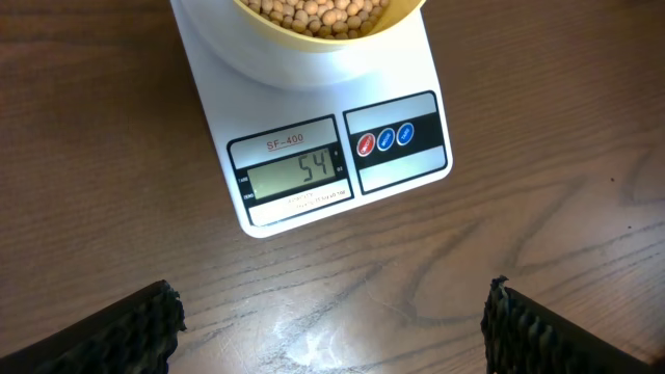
<question>Camera distance of pixel (253, 210), in cm?</question>
<answer>20cm</answer>
<question>distance camera pixel (123, 293)
Use cm.</question>
<answer>20cm</answer>
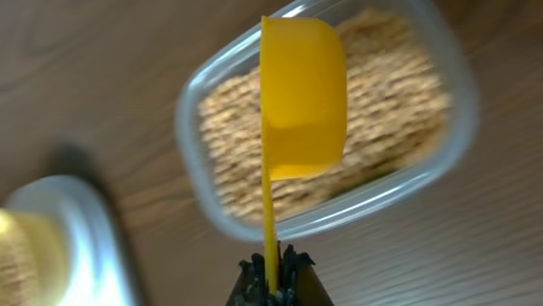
<question>Camera distance of pixel (213, 276), in cm?</question>
<answer>33cm</answer>
<question>distance camera pixel (149, 205)
Use cm.</question>
<answer>36cm</answer>
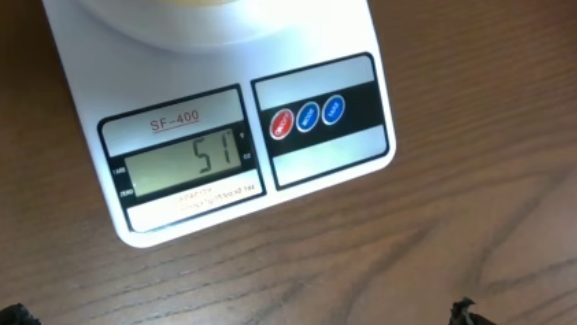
<question>Camera distance of pixel (136, 239), in cm?</question>
<answer>20cm</answer>
<question>distance camera pixel (354, 172)
Use cm.</question>
<answer>24cm</answer>
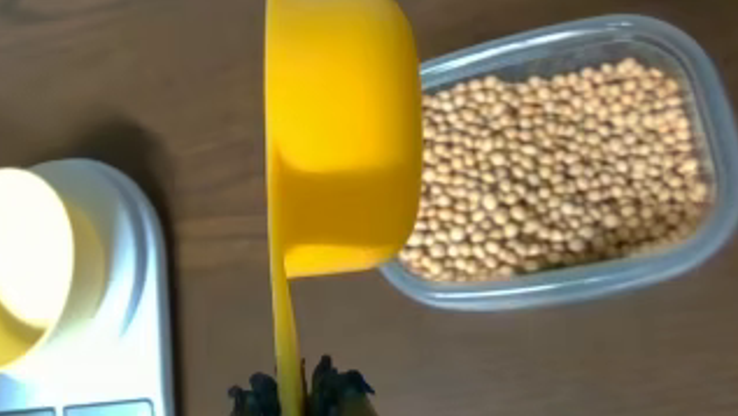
<question>Camera distance of pixel (403, 389), in cm?</question>
<answer>41cm</answer>
<question>distance camera pixel (687, 194)
Use cm.</question>
<answer>34cm</answer>
